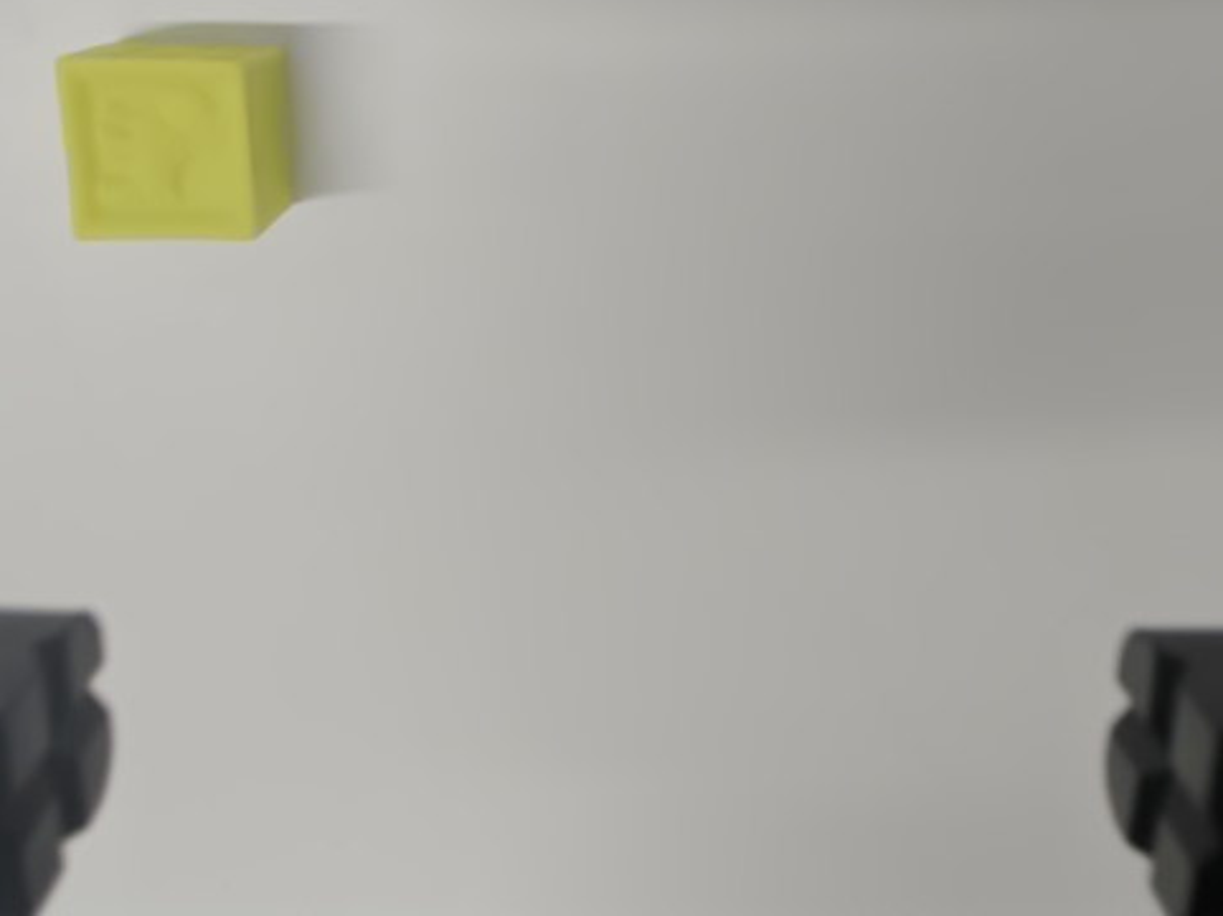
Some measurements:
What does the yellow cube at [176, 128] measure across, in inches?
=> About 2.6 in, judging by the image.
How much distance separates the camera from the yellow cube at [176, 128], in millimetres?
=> That's 383 mm.
